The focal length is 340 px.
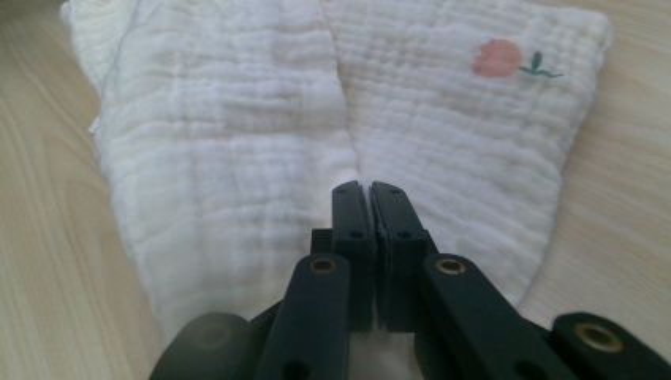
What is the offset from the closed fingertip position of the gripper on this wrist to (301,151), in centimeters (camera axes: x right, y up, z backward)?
(-2.0, 2.2, -0.3)

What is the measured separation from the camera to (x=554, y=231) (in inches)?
3.73

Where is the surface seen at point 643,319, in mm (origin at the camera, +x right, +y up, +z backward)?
(80, -33, -89)

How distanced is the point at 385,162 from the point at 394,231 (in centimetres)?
3.7

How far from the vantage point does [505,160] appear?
95mm

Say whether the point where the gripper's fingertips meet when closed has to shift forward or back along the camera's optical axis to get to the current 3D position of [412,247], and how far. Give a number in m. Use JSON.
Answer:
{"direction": "back", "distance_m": 0.038}

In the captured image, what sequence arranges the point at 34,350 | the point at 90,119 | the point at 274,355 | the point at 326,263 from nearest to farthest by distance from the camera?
the point at 274,355 < the point at 326,263 < the point at 34,350 < the point at 90,119

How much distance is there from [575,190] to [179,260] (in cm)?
12.2

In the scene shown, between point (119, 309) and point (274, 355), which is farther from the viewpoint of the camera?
point (119, 309)

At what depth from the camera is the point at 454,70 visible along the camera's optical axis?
4.49 inches

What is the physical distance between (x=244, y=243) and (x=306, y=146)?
39mm

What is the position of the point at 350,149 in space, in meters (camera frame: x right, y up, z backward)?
(0.006, 0.014, -0.115)

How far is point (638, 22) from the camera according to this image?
0.134 meters

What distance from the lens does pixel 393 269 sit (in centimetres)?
7.5

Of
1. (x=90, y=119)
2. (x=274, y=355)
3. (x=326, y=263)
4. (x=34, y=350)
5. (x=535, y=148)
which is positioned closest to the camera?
(x=274, y=355)

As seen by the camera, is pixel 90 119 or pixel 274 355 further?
pixel 90 119

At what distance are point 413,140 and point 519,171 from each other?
0.106 ft

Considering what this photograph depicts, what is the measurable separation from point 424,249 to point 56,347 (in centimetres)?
13.4

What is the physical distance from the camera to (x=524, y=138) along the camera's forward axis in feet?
0.314

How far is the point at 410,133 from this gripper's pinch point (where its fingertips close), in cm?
3.1

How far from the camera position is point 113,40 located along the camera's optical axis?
190 mm

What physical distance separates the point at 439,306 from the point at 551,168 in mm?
57

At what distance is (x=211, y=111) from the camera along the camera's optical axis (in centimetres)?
12.4

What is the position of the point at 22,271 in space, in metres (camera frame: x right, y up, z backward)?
(-0.128, -0.033, -0.140)

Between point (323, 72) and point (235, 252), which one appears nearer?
point (235, 252)

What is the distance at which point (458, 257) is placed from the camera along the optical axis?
0.072 meters

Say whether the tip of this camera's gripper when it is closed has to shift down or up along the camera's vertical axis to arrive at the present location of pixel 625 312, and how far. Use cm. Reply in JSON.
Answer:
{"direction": "down", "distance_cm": 2.4}
